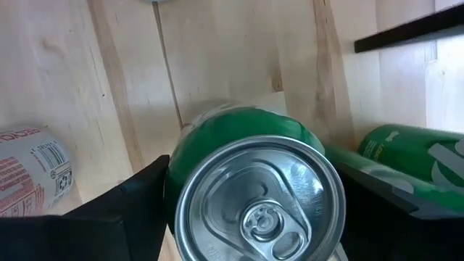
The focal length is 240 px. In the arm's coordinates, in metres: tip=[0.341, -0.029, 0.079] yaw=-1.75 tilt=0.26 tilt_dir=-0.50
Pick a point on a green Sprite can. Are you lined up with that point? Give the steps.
Green Sprite can: at (254, 182)
Spot straight below the gripper: (253, 167)
Offset right in the picture ≈ -0.006 m
Offset up in the picture ≈ 0.006 m, ignoring height (the point only appears below the landing spot because of the viewpoint)
Picture right, in the arm's axes = (cos(yaw), sin(yaw)) = (cos(-1.75), sin(-1.75)) = (-0.178, -0.984)
Picture up, in the arm's axes = (-sin(yaw), cos(yaw)) = (0.984, -0.178)
Move = offset right · picture right + offset up · picture up = -0.006 · (-0.178, -0.984) + 0.006 · (0.984, -0.178) = (0.007, 0.005) m
New position = tip + move = (0.341, -0.029) + (0.007, 0.005) = (0.348, -0.024) m
Length of the move = √(0.007² + 0.005²) = 0.009 m
Lined up (within 0.02 m)? 0.009 < 0.02, so yes
